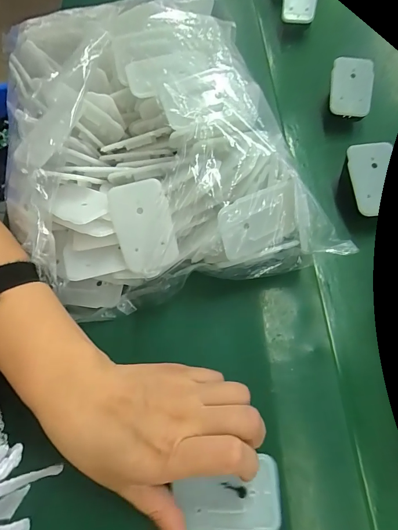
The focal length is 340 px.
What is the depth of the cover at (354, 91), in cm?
35.6
